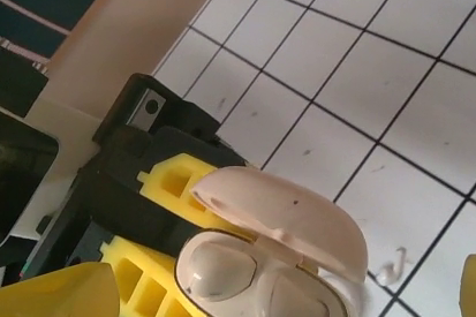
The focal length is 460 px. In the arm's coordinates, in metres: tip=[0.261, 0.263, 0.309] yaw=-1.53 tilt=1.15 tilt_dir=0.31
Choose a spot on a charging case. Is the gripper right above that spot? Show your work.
Charging case: at (255, 281)
Spot straight below the gripper: (341, 305)
Offset right in the picture ≈ -0.019 m
Offset up in the picture ≈ 0.006 m
Picture right, in the arm's axes = (cos(yaw), sin(yaw)) = (cos(-1.53), sin(-1.53)) = (0.041, -0.999)
Picture up, in the arm's axes = (-sin(yaw), cos(yaw)) = (0.999, 0.041)
Move = offset right · picture right + offset up · picture up = -0.019 · (0.041, -0.999) + 0.006 · (0.999, 0.041) = (0.005, 0.019) m
New position = tip + move = (0.261, 0.263) + (0.005, 0.019) = (0.266, 0.282) m
Length of the move = √(0.005² + 0.019²) = 0.01965 m
Lined up (within 0.02 m)? 0.01965 < 0.02, so yes
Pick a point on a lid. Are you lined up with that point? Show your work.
Lid: at (270, 206)
Spot straight below the gripper: (341, 305)
Offset right in the picture ≈ -0.007 m
Offset up in the picture ≈ 0.020 m
Picture right, in the arm's axes = (cos(yaw), sin(yaw)) = (cos(-1.53), sin(-1.53)) = (0.041, -0.999)
Picture up, in the arm's axes = (-sin(yaw), cos(yaw)) = (0.999, 0.041)
Move = offset right · picture right + offset up · picture up = -0.007 · (0.041, -0.999) + 0.020 · (0.999, 0.041) = (0.020, 0.008) m
New position = tip + move = (0.261, 0.263) + (0.020, 0.008) = (0.281, 0.271) m
Length of the move = √(0.020² + 0.008²) = 0.022 m
Lined up (within 0.02 m)? 0.022 ≥ 0.02, so no
